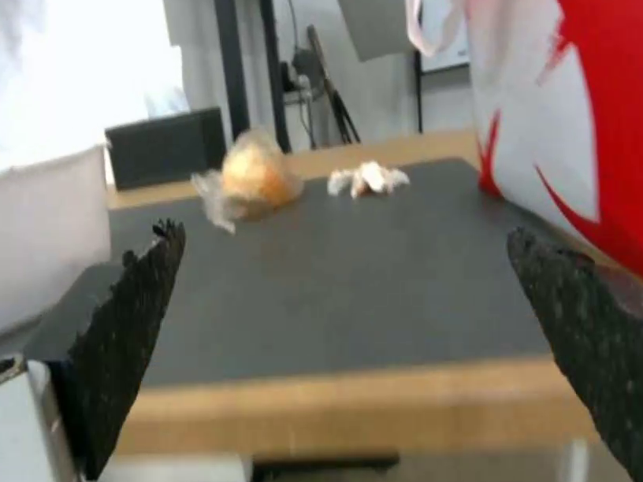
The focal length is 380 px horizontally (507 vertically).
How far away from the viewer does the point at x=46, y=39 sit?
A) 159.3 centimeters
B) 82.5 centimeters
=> B)
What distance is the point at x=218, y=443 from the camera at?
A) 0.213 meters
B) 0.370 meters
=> A)
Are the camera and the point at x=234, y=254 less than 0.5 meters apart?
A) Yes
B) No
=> A)
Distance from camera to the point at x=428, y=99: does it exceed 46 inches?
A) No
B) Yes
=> B)
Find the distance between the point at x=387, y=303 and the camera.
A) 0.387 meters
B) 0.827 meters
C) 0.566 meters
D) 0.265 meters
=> D)
